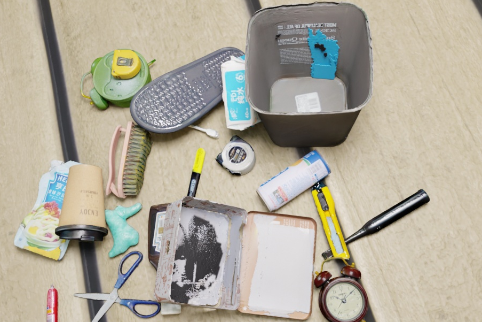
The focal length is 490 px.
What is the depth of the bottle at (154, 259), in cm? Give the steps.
Edge pixels: (155, 204), (168, 315)
Real size across the line of sight ~ 20.0 cm
Size in pixels = sqrt((168 - 155)**2 + (315 - 204)**2) = 112 px
Depth = focal length * real size / size in pixels = 490 * 20.0 / 112 = 87.5 cm
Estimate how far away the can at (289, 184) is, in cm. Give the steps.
Edge pixels: (263, 201), (324, 160)
Real size across the line of sight ~ 13.5 cm
Size in pixels = sqrt((324 - 263)**2 + (201 - 160)**2) = 73 px
Depth = focal length * real size / size in pixels = 490 * 13.5 / 73 = 90.6 cm
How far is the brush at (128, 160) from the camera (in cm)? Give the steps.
Edge pixels: (136, 124), (118, 197)
Real size across the line of sight ~ 14.6 cm
Size in pixels = sqrt((136 - 118)**2 + (197 - 124)**2) = 75 px
Depth = focal length * real size / size in pixels = 490 * 14.6 / 75 = 95.4 cm
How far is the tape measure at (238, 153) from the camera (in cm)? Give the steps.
Edge pixels: (224, 146), (252, 168)
Real size across the line of sight ~ 6.8 cm
Size in pixels = sqrt((252 - 224)**2 + (168 - 146)**2) = 36 px
Depth = focal length * real size / size in pixels = 490 * 6.8 / 36 = 92.6 cm
